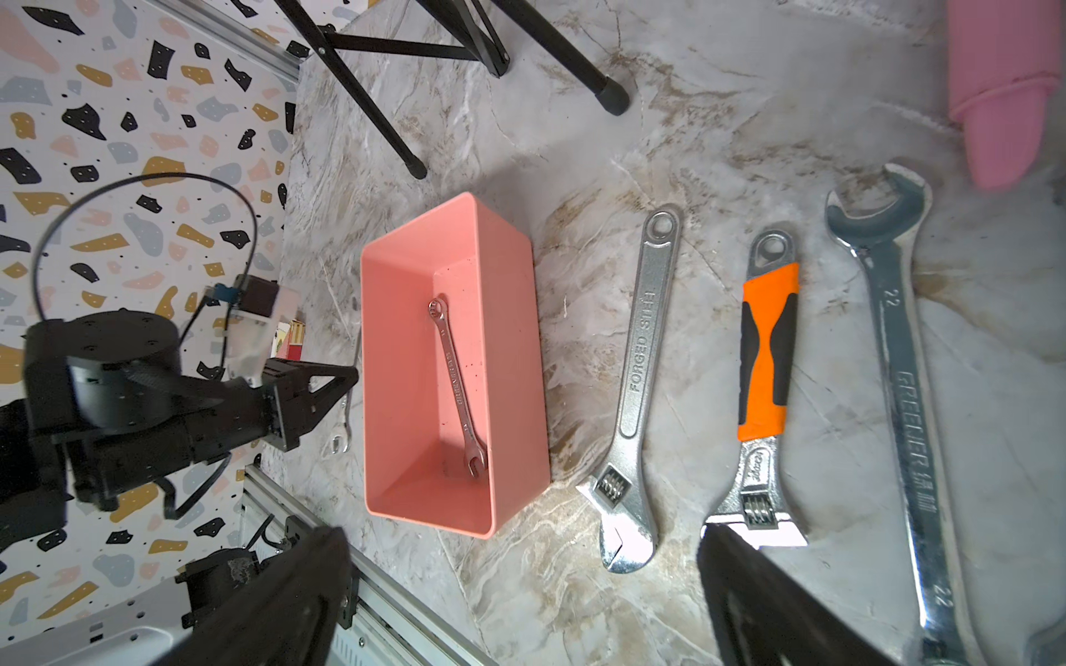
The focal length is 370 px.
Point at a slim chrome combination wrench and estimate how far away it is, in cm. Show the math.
Pixel: (456, 383)
Edge pixels: (437, 297), (480, 474)
Size in pixels = sqrt((480 - 437)^2 + (474 - 297)^2) = 182 px
True size ≈ 17.6 cm
Distance = focal length * true size / size in pixels = 370 * 17.6 / 182 = 35.8 cm
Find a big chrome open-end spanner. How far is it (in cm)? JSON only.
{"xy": [906, 370], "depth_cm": 19.4}
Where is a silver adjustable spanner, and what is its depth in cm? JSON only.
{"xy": [641, 351], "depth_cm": 27.4}
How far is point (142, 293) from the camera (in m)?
0.616
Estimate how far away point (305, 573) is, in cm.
7.8
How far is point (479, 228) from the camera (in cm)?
27.5
